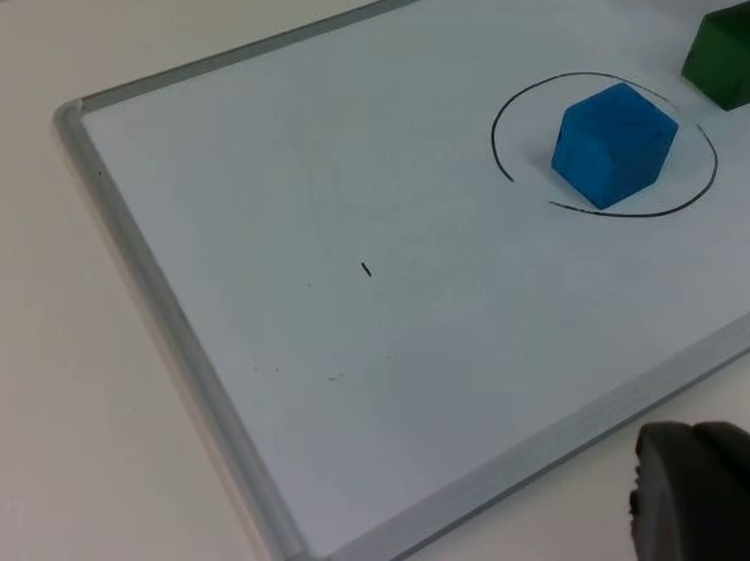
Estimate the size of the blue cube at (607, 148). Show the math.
True size ≈ 6.8 cm
Edges: (573, 187), (649, 101)
Size in the image = √((649 - 573)² + (187 - 101)²) = 115 px
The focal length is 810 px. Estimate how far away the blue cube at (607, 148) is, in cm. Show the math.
Distance from the camera = focal length · true size / size in the image = 810 · 6.8 / 115 = 47.9 cm
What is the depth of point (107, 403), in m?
0.42
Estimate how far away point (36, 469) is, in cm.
40.1
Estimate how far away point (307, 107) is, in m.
0.58
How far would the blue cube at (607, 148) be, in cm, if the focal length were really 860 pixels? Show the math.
Distance from the camera = focal length · true size / size in the image = 860 · 6.8 / 115 = 50.9 cm
